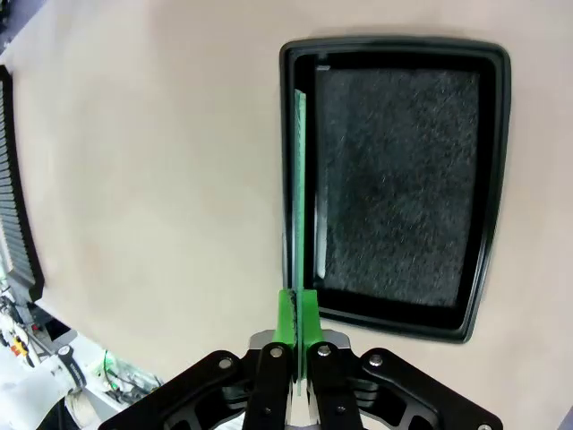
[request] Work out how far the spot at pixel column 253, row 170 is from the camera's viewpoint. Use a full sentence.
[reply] The spot at pixel column 253, row 170 sits 25.2 cm from the camera.
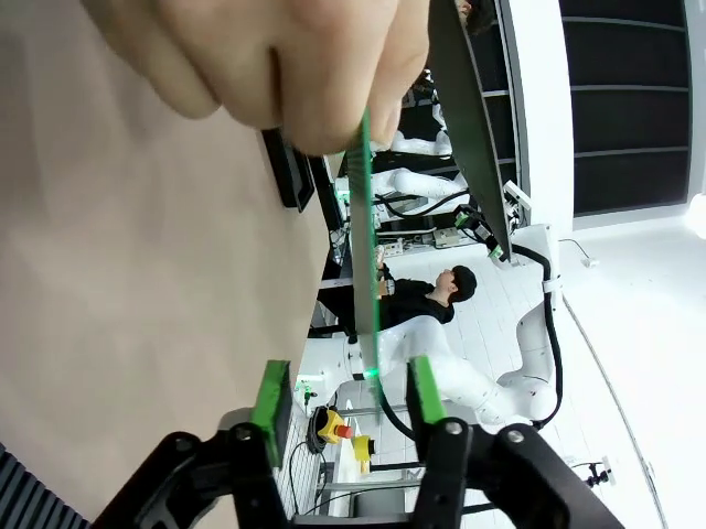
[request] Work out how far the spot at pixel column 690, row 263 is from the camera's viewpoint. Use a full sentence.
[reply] The spot at pixel column 690, row 263 sits 336.4 cm from the camera.
